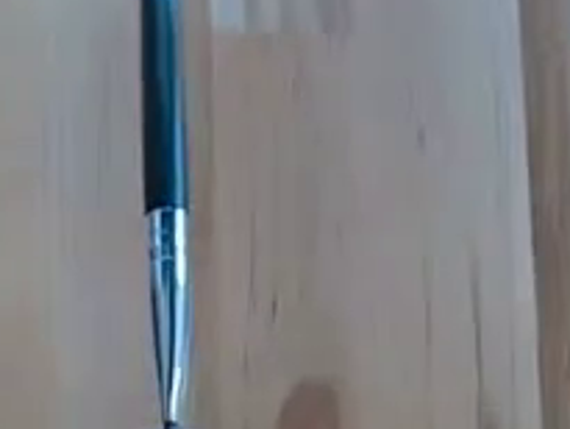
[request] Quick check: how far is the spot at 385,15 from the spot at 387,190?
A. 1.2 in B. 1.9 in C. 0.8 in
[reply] B
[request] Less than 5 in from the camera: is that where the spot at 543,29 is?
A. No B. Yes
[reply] A
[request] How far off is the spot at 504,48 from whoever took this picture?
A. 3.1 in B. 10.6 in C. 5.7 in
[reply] B
